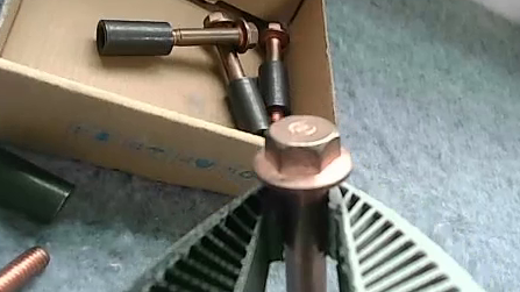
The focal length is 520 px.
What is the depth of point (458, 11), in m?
0.567
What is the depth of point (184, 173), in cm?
24.3
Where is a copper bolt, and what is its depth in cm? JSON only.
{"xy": [303, 219], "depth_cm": 11.4}
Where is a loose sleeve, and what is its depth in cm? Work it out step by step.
Pixel: (15, 182)
Endpoints: (7, 208), (29, 160)
Size in the image = √((29 - 7)² + (208 - 160)²) = 53 px
Real size ≈ 1.9 cm
Distance = focal length · real size / size in the image = 520 · 1.9 / 53 = 18.6 cm
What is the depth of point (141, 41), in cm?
26.3
